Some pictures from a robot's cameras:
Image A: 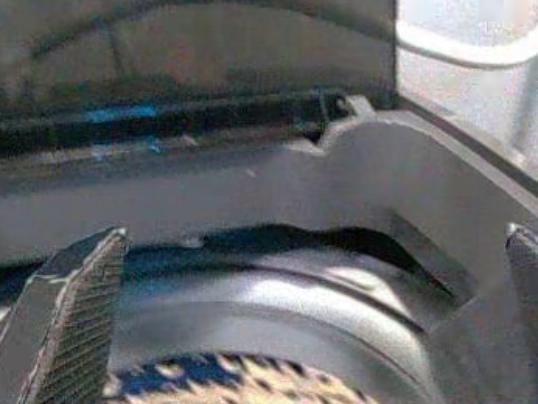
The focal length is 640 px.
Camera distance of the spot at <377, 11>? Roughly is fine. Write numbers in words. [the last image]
Four hundred sixty-nine millimetres.
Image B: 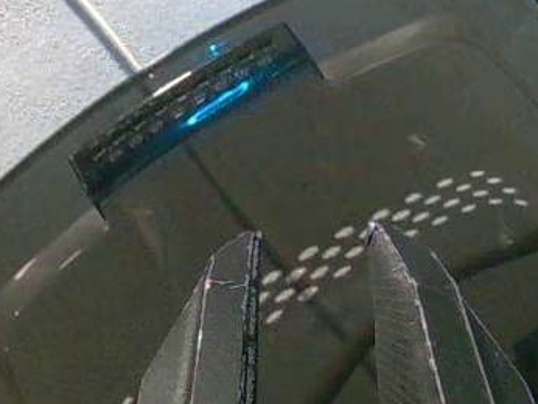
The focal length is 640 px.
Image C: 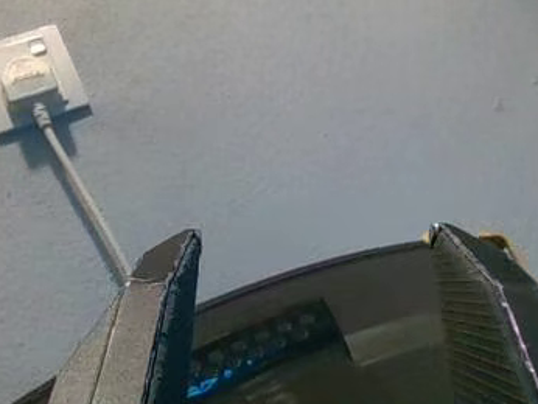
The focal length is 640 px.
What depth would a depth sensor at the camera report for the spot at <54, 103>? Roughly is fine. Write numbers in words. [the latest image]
Five hundred ninety-seven millimetres.
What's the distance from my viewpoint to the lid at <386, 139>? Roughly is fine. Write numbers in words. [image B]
Three hundred seventy-one millimetres.
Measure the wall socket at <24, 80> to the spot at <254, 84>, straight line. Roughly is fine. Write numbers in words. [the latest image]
Two hundred thirty-six millimetres.
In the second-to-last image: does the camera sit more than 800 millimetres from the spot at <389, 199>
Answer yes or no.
No.
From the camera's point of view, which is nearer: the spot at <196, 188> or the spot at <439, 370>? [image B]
The spot at <439, 370>.
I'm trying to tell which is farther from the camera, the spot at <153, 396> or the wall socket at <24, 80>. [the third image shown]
The wall socket at <24, 80>.
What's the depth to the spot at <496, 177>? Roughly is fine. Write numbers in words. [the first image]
Three hundred eighty-six millimetres.
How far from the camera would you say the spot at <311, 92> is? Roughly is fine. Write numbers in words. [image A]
Four hundred seventy-two millimetres.
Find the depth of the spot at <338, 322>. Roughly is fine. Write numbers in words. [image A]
Five hundred twenty-two millimetres.
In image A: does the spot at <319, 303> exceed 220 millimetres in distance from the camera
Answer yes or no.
Yes.
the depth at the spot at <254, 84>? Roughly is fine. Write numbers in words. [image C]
Six hundred seventy-four millimetres.
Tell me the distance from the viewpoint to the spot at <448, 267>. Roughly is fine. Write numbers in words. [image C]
One hundred seven millimetres.
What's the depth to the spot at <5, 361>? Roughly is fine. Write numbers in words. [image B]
Three hundred fifty-six millimetres.
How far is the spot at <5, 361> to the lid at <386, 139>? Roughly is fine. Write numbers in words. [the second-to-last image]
Two hundred fifty-four millimetres.
